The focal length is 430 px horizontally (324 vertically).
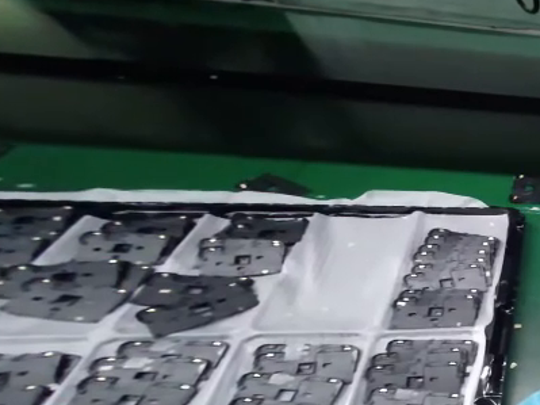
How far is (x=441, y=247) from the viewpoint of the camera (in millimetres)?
482

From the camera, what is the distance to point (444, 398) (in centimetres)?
35.4

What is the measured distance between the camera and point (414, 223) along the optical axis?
1.711ft

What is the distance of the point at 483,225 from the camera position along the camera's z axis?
1.591 feet
